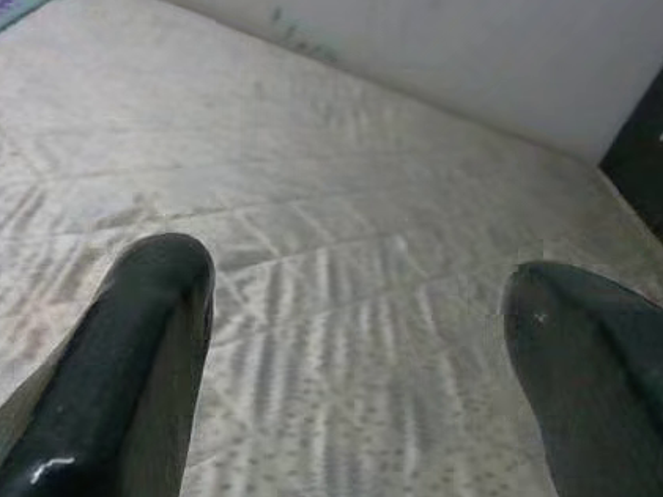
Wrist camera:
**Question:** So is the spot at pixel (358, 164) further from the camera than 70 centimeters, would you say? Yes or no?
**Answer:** yes

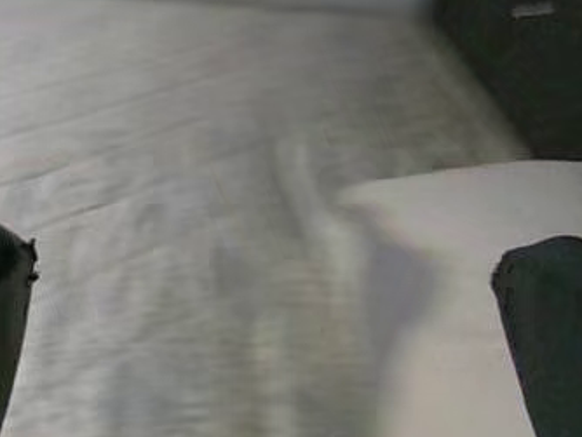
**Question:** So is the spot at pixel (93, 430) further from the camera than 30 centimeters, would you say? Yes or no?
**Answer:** yes

